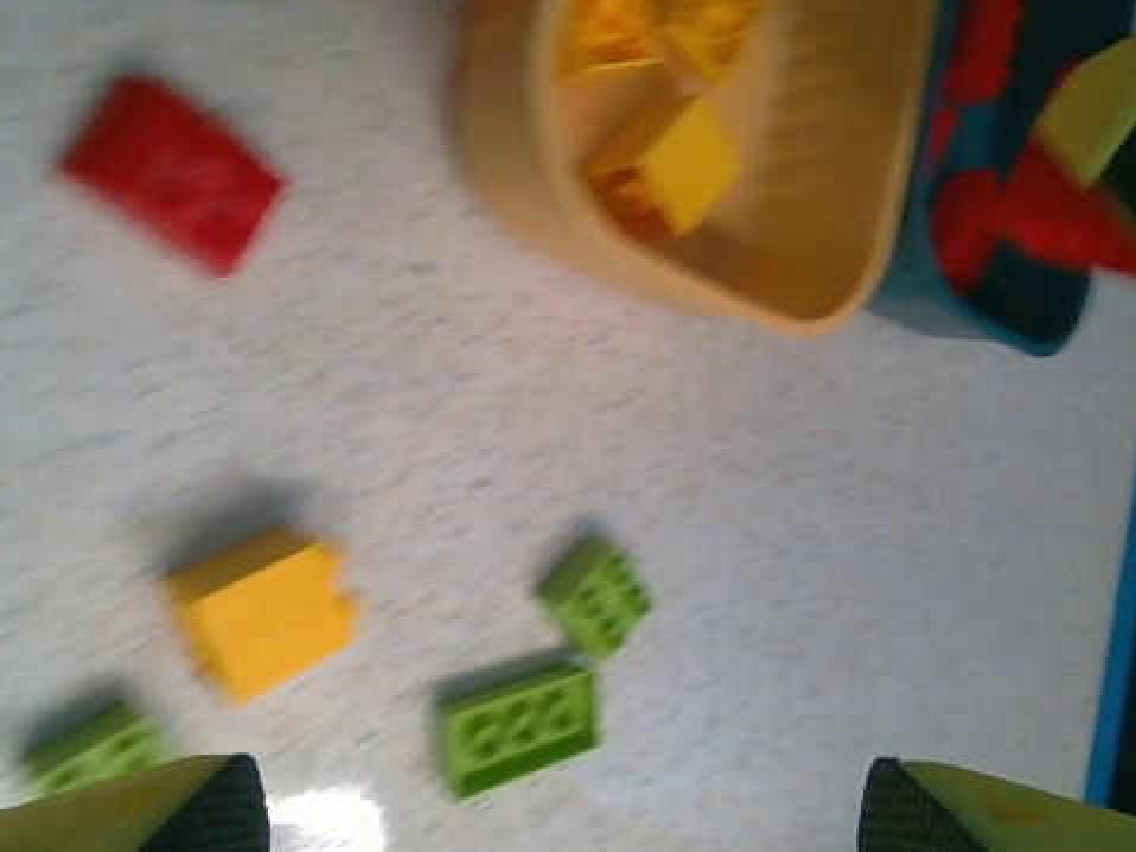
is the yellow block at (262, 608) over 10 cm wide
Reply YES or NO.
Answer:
NO
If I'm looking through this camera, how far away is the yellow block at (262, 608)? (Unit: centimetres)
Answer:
I'd estimate 24.3 cm.
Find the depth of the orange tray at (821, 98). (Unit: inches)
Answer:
Looks like 14.3 in.
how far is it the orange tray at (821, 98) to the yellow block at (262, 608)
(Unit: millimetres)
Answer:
Close to 286 mm.
